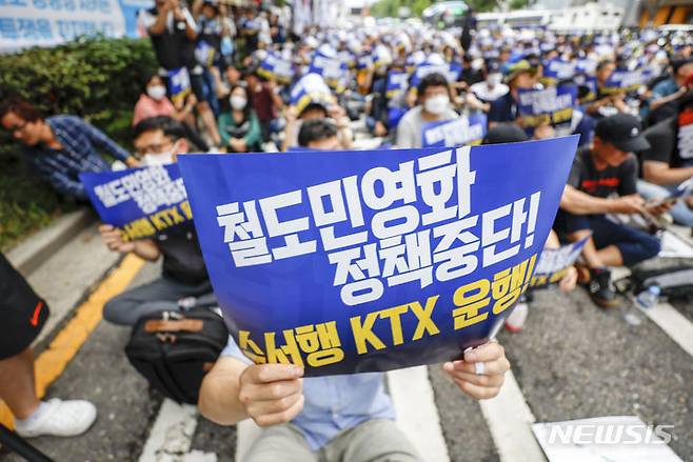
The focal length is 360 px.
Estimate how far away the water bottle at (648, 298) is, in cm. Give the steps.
Endpoints: (637, 303), (660, 287)
Physical span ~ 21.3 cm
Apparent span = sqrt((660 - 637)**2 + (303 - 287)**2) = 28 px
Distance from the camera = focal length * physical span / apparent span = 360 * 21.3 / 28 = 273.9 cm
